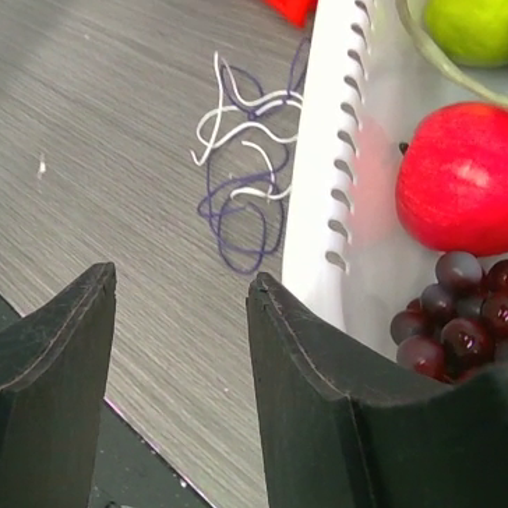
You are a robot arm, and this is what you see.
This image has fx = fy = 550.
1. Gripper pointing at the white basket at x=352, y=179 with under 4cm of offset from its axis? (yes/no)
No.
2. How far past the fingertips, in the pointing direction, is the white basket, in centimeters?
6.4cm.
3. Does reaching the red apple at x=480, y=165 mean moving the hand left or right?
Right.
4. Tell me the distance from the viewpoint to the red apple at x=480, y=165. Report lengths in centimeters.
24.3cm.
